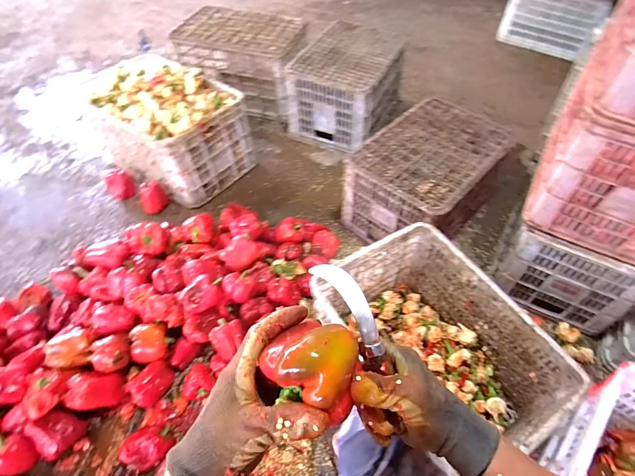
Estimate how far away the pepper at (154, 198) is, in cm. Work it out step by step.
Edge pixels: (154, 181), (154, 215)
Actual size ≈ 11.7 cm
Size in pixels = 215 − 181 = 34 px
Focal length ≈ 350 px
Distance from the camera = focal length × actual size ÷ size in pixels = 350 × 11.7 ÷ 34 = 120.4 cm
